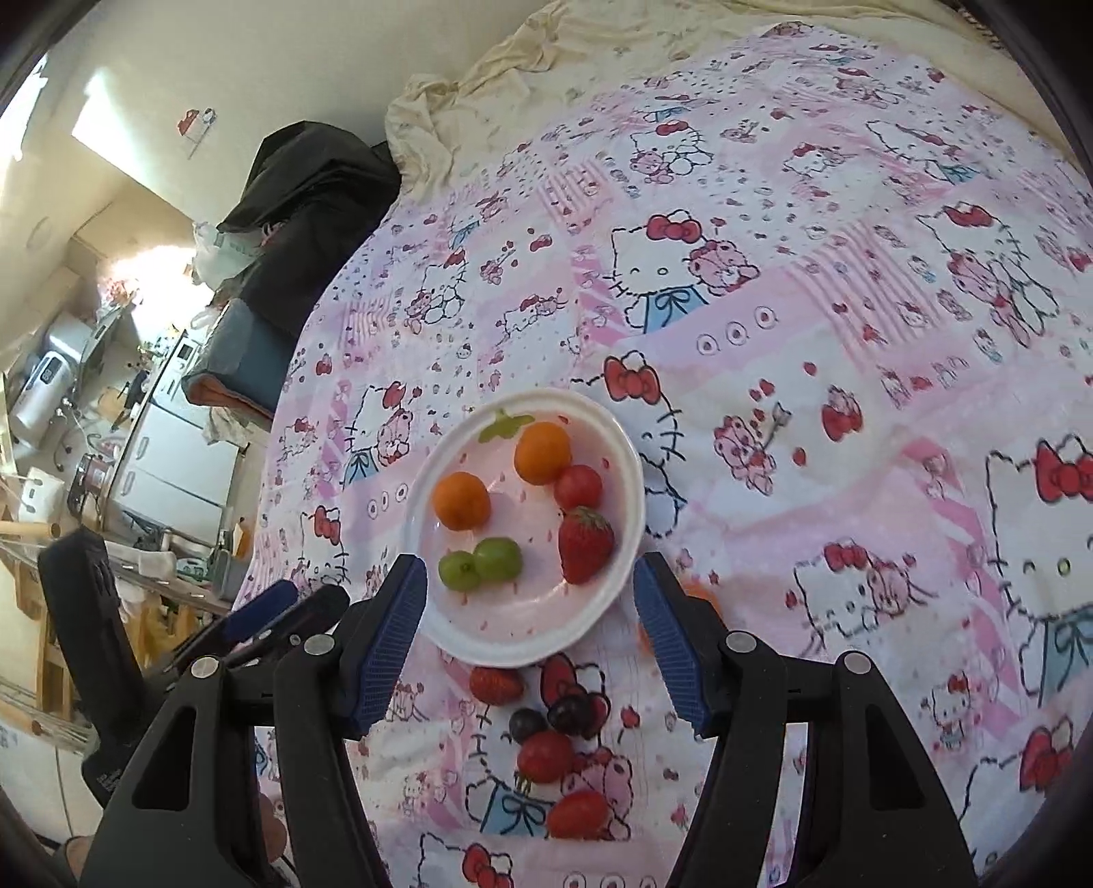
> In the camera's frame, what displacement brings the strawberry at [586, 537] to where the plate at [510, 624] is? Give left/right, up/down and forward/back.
left 45 millimeters; down 65 millimeters; forward 26 millimeters
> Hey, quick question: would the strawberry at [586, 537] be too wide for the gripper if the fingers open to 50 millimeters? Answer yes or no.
no
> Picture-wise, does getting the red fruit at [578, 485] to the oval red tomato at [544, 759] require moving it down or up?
down
